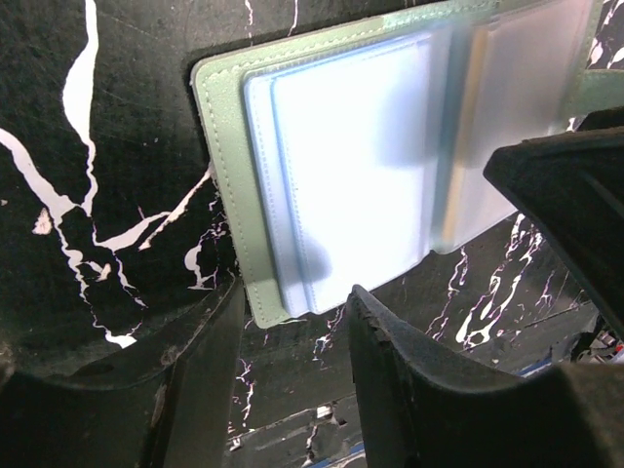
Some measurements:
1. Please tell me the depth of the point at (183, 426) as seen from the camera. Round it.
3 in or so.
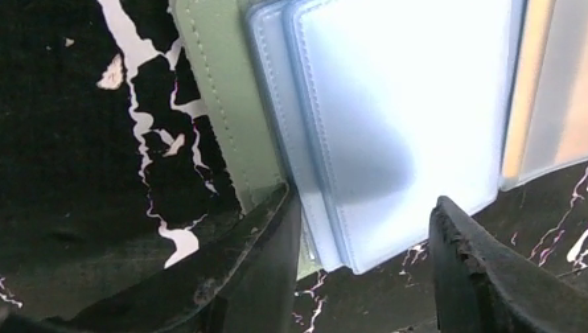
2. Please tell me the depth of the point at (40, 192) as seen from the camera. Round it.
5 in or so.
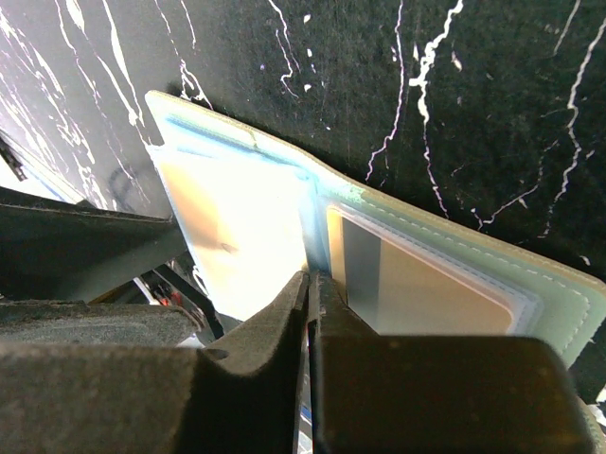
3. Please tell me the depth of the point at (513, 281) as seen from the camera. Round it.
3 in or so.
